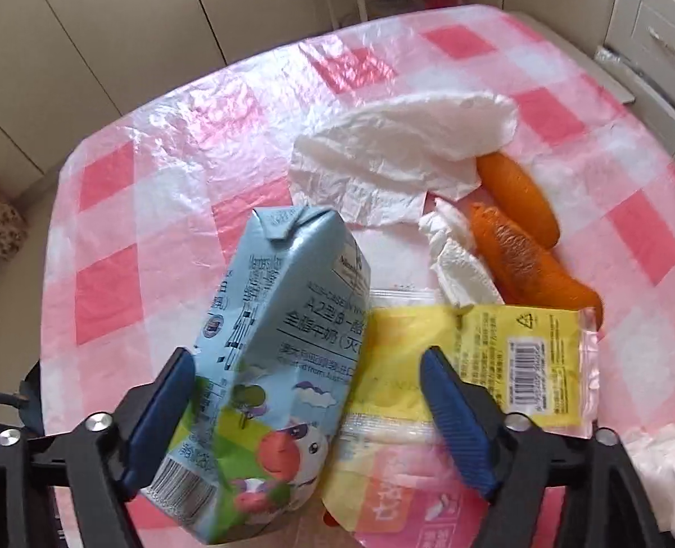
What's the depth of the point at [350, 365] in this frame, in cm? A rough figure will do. 12 cm.
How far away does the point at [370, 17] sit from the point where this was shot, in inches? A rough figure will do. 32 in.
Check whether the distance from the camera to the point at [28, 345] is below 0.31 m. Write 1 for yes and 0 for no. 0
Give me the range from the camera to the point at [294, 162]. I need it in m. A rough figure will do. 0.20 m.
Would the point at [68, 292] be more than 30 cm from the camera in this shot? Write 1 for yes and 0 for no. 0
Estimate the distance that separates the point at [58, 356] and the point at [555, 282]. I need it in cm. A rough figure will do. 28 cm.
